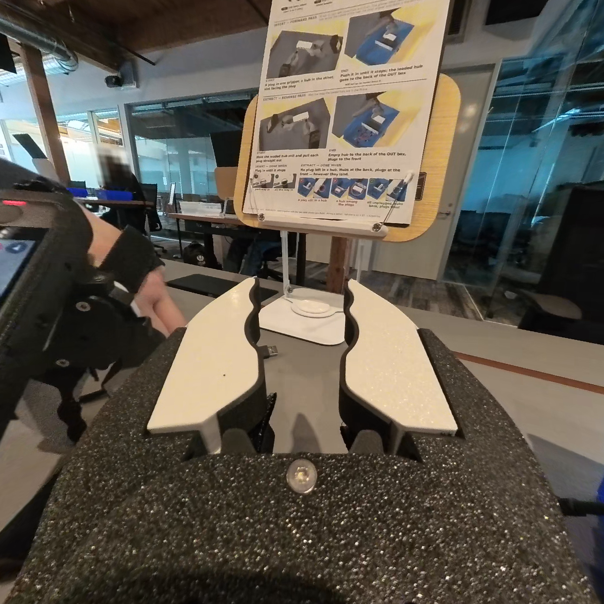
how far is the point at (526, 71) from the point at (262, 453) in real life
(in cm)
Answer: 432 centimetres
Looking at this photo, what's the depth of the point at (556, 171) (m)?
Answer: 3.07 metres
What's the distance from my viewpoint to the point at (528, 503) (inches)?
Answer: 2 inches
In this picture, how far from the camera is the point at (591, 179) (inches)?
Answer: 120 inches
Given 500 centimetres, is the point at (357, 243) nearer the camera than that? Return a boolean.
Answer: true
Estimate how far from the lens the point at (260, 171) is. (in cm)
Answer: 44 centimetres
